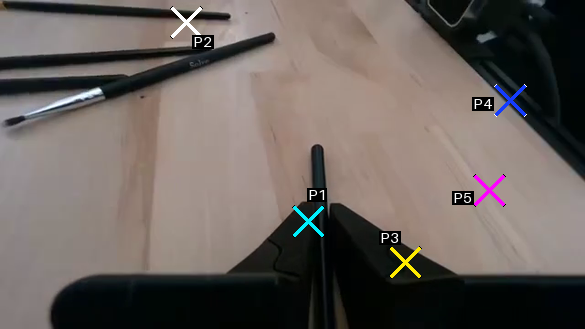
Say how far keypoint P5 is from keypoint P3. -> 6.6 cm.
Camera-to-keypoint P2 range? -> 15.5 cm.
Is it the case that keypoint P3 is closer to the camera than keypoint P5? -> Yep.
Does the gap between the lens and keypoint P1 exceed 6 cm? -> Yep.
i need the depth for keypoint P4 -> 14.1 cm.
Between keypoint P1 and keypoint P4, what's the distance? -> 12.3 cm.
